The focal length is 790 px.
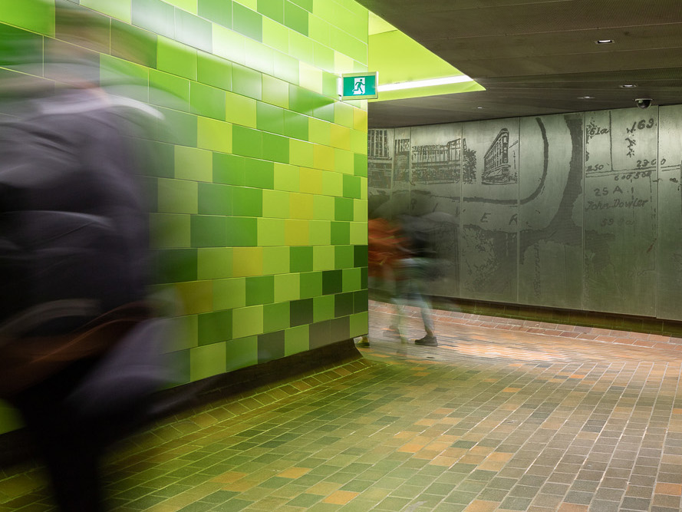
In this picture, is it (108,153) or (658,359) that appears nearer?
(108,153)

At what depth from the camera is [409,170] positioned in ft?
42.4

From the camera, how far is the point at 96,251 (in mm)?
1993

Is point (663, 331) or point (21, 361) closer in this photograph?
point (21, 361)

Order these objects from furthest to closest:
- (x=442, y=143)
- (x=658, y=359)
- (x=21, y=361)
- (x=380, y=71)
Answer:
(x=442, y=143) → (x=380, y=71) → (x=658, y=359) → (x=21, y=361)

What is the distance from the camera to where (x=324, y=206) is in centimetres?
664

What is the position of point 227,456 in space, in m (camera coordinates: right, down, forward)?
(-0.61, 1.07, 4.17)

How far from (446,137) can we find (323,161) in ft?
20.4

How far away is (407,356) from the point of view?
790cm

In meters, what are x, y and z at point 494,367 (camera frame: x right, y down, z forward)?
(1.38, 1.02, 7.54)

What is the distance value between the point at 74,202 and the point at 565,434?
12.5ft

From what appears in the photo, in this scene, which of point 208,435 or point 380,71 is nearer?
point 208,435

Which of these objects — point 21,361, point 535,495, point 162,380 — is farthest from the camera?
point 535,495

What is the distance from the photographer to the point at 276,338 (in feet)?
19.3

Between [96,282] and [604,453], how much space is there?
11.2 feet

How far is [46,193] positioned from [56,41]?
1.54 feet

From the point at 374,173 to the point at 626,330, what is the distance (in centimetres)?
455

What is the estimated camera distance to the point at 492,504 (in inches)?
141

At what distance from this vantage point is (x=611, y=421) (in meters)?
5.41

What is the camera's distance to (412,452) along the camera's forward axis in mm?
4378

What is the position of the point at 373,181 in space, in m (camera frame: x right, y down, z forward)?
(0.51, -1.24, 13.34)

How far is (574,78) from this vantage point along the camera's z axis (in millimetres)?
8763

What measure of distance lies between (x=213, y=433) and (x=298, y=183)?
7.49 ft
